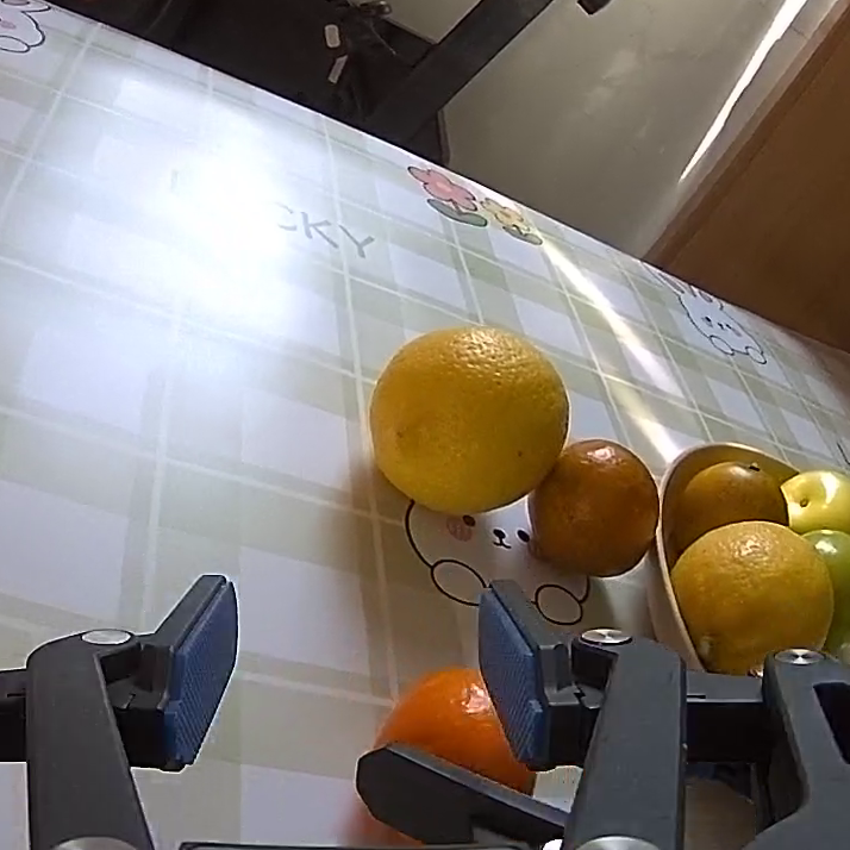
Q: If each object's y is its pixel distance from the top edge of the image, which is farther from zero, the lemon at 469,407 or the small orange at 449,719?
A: the small orange
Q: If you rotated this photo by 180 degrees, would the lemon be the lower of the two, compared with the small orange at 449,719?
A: yes
